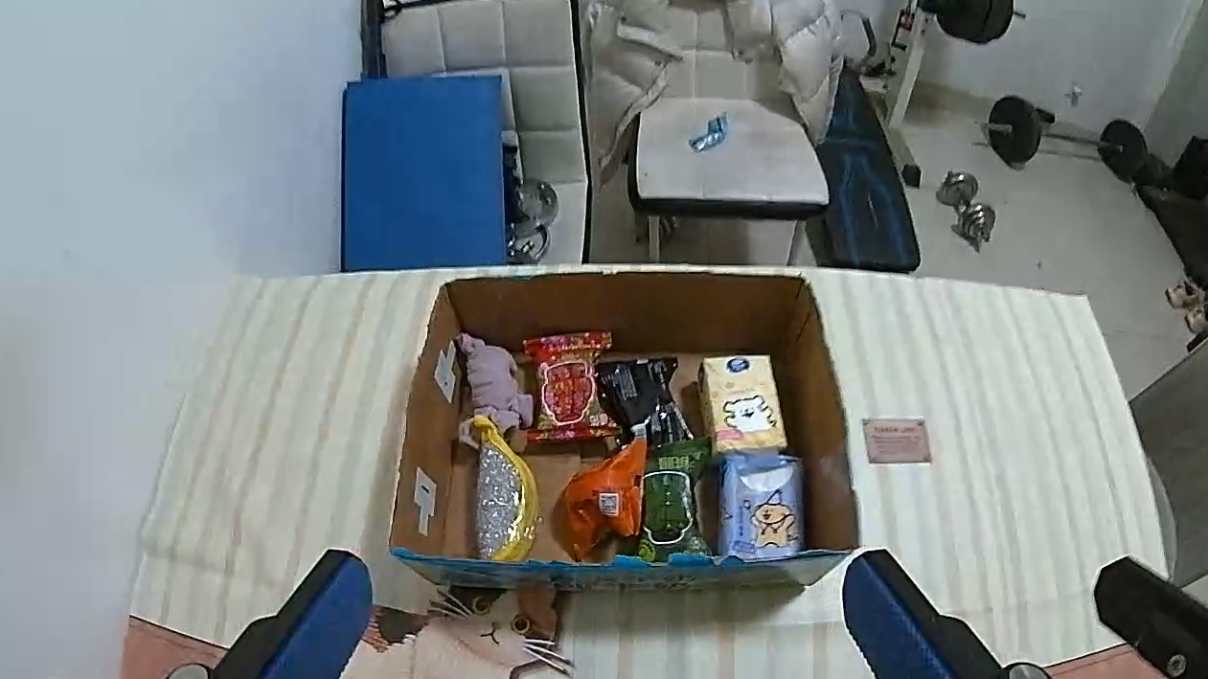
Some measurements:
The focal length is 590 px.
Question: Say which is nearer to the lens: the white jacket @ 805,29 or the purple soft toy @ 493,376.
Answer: the purple soft toy

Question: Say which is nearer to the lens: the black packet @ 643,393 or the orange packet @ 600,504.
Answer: the orange packet

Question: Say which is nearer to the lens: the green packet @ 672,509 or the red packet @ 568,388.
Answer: the green packet

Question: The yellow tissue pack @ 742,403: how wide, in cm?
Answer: 6.9 centimeters

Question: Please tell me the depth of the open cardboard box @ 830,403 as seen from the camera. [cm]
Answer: 45.0 centimeters

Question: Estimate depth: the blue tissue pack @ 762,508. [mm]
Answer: 468 millimeters

